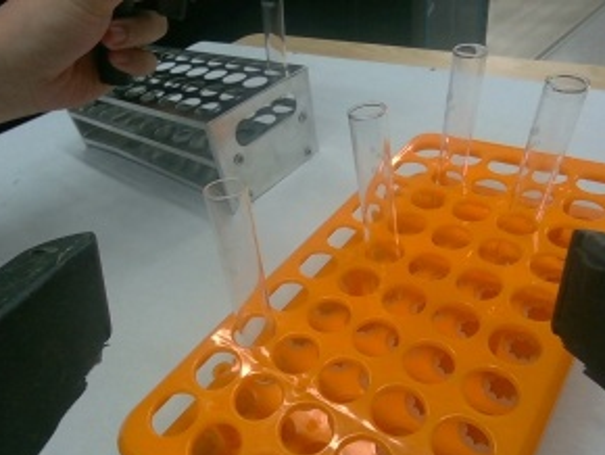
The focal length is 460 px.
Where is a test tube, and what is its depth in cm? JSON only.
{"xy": [368, 115], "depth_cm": 17.1}
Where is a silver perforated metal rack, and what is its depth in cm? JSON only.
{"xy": [211, 120], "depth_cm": 29.7}
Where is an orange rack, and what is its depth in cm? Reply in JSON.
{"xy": [384, 401], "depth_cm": 15.9}
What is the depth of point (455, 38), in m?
1.734
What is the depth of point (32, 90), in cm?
30.4
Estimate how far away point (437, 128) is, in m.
0.384
